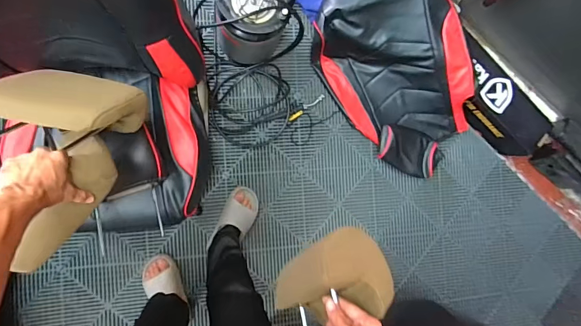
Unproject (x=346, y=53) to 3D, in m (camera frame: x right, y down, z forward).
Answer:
(0.210, -0.415, 1.377)

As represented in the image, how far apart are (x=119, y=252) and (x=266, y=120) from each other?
0.697 metres

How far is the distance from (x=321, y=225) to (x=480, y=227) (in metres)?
0.691

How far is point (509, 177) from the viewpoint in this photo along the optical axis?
61.89 inches

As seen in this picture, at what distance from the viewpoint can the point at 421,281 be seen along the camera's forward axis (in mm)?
1523

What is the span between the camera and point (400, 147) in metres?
1.410

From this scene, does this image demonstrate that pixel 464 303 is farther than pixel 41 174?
Yes

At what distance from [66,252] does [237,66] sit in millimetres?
871

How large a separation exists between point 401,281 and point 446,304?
0.219 metres

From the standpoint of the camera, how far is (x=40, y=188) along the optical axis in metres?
0.520

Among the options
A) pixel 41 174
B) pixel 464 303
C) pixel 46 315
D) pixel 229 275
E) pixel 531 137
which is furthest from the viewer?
pixel 464 303

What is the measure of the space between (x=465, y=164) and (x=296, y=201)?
0.710 meters

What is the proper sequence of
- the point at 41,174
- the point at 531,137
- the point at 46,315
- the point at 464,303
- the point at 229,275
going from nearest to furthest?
the point at 41,174, the point at 229,275, the point at 46,315, the point at 531,137, the point at 464,303

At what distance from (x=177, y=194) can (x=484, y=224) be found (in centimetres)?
125.6

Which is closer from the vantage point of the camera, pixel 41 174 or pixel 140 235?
pixel 41 174

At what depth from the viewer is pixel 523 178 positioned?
62.03 inches

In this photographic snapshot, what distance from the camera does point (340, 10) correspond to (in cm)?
125.9

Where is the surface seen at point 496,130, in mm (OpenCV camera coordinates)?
(805, -130, 1451)

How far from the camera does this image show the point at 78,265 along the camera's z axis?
1.285 meters

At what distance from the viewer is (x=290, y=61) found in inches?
53.81

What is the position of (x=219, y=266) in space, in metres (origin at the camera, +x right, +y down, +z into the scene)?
(-0.213, 0.308, 1.120)

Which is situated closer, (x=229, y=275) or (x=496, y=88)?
(x=229, y=275)

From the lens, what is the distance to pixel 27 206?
18.66 inches
